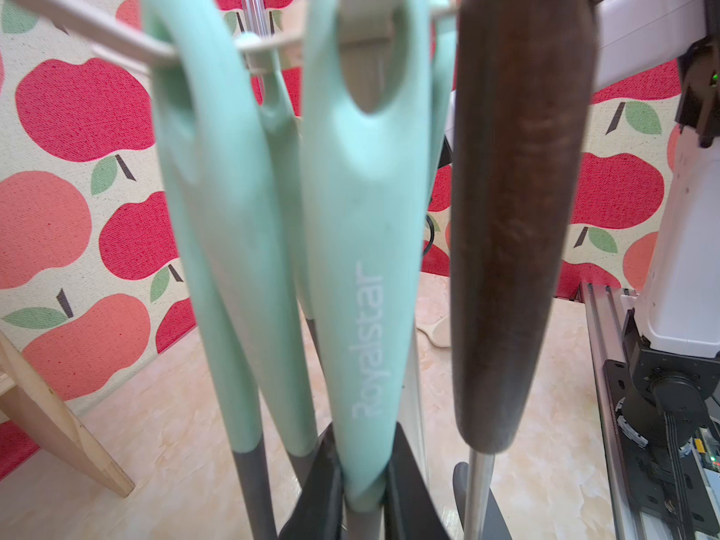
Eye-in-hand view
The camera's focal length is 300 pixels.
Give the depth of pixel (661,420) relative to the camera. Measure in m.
0.327
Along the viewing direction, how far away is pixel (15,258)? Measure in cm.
41.8
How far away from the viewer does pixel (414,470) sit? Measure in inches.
2.7
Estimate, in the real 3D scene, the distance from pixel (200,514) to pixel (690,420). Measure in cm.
53.6
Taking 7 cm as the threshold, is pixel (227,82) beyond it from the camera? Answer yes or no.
No
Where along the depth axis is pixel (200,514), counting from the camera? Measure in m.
0.357
